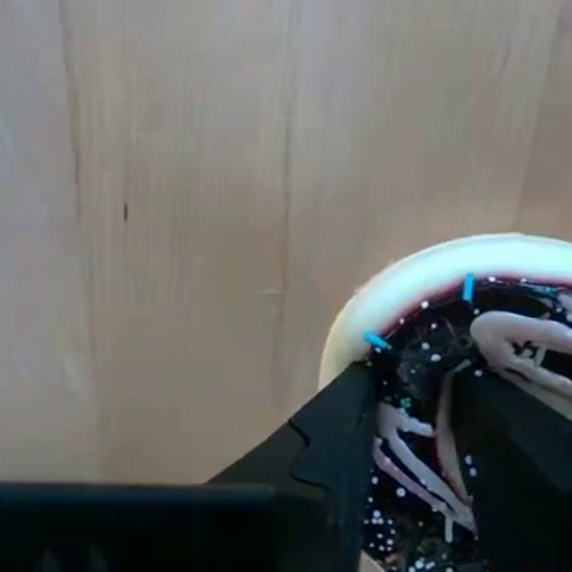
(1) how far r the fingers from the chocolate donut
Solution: 33 millimeters
